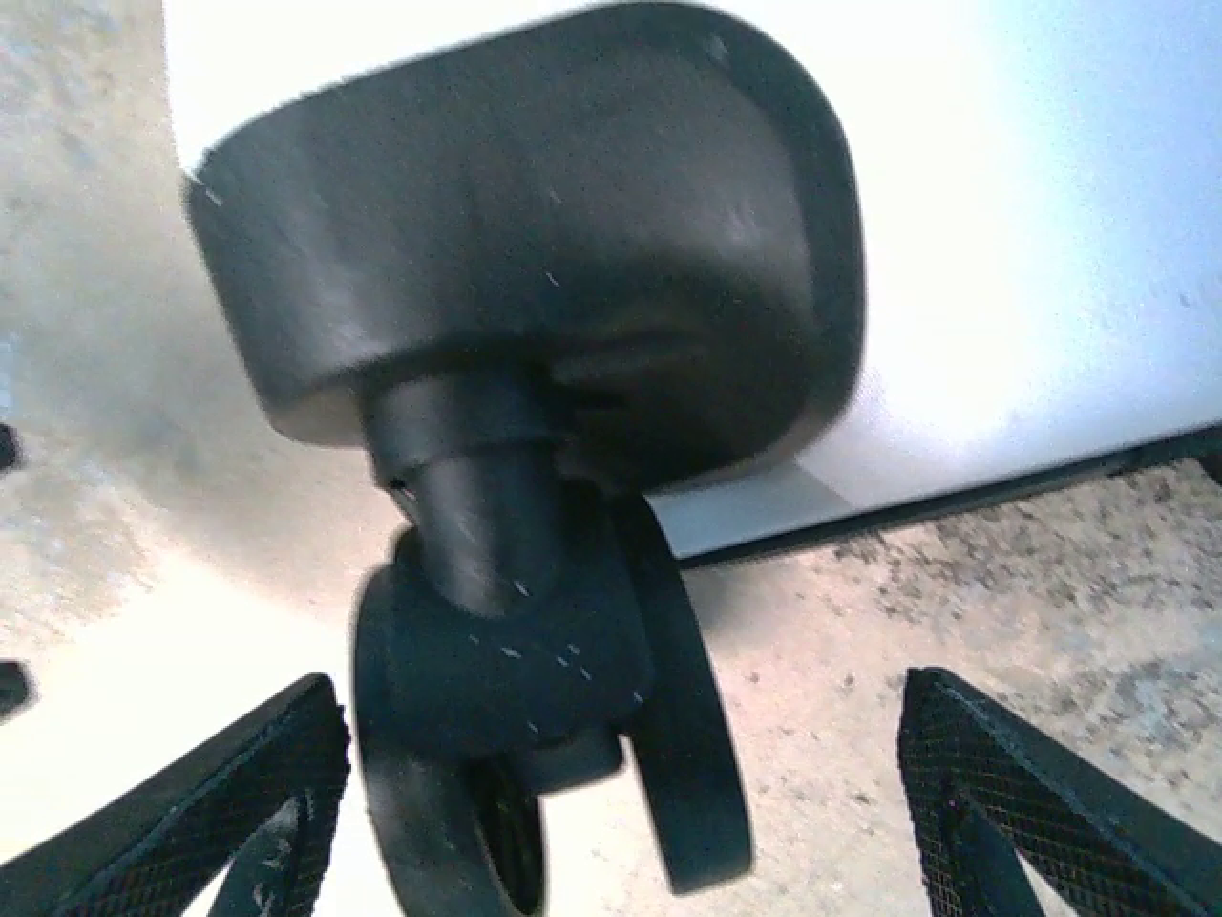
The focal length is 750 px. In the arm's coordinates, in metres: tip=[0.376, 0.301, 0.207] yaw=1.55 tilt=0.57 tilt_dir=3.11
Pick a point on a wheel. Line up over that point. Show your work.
Wheel: pixel (455, 826)
Where the gripper would land: (622, 709)
Error right in the image ≈ -0.021 m
Error up in the image ≈ -0.014 m
Image right, in the arm's axes = (cos(yaw), sin(yaw)) = (cos(1.55), sin(1.55)) = (0.021, 1.000)
Image up, in the arm's axes = (-sin(yaw), cos(yaw)) = (-1.000, 0.021)
Move = error right × image right + error up × image up = -0.021 × (0.021, 1.000) + (-0.014) × (-1.000, 0.021) = (0.014, -0.021) m
New position = tip + move = (0.376, 0.301) + (0.014, -0.021) = (0.390, 0.280) m
Distance to move = √(0.014² + (-0.021)²) = 0.025 m
Already lined up (within 0.02 m)? 0.025 ≥ 0.02, so no
